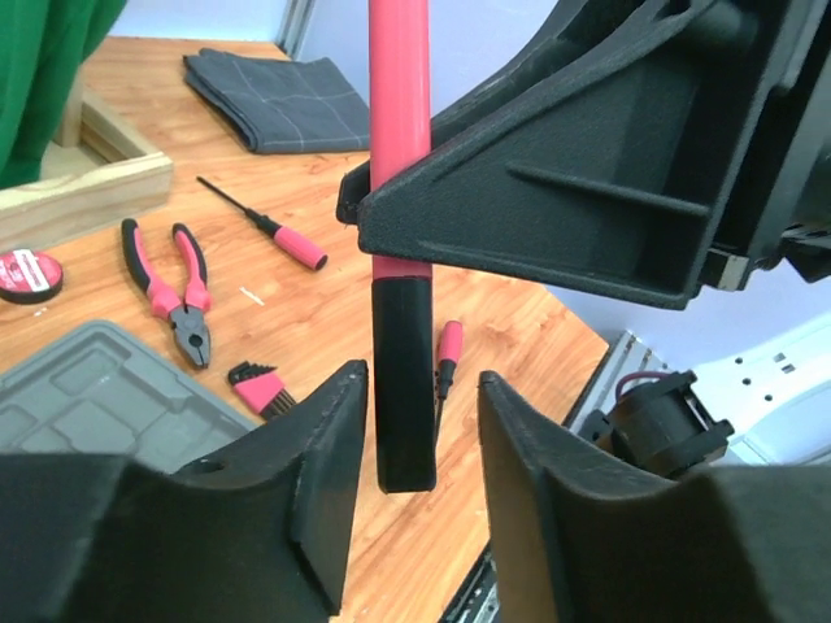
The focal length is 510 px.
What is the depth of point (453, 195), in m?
0.111
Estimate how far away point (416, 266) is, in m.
0.119
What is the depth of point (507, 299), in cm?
65.5
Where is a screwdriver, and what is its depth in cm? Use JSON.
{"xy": [287, 239], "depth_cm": 50.6}
